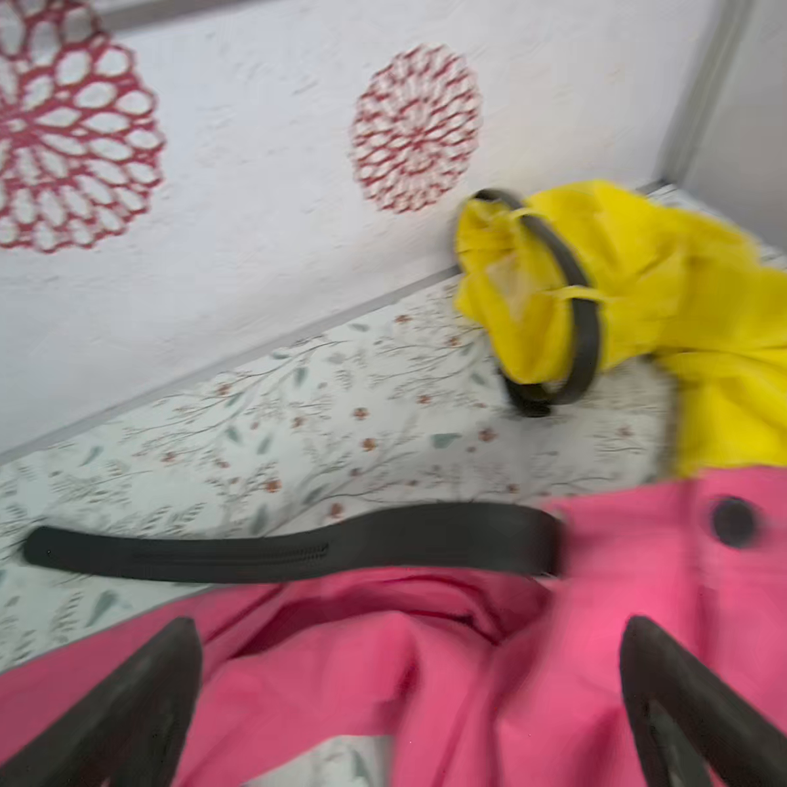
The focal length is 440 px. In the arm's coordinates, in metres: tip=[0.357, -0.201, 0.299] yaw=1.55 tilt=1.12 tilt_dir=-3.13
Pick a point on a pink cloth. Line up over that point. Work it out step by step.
Pink cloth: pixel (414, 679)
Going straight down, the gripper lands at: (445, 714)
Gap right in the image ≈ -0.021 m
Gap up in the image ≈ 0.020 m
Image right, in the arm's axes = (cos(yaw), sin(yaw)) = (cos(1.55), sin(1.55)) = (0.021, 1.000)
Image up, in the arm's axes = (-sin(yaw), cos(yaw)) = (-1.000, 0.021)
Move = gap right · image right + gap up · image up = -0.021 · (0.021, 1.000) + 0.020 · (-1.000, 0.021) = (-0.020, -0.021) m
Goal = tip + move = (0.357, -0.201) + (-0.020, -0.021) = (0.337, -0.222) m
Length of the move = √((-0.020)² + (-0.021)²) = 0.029 m
Lined up to begin with (within 0.02 m)? 0.029 ≥ 0.02, so no
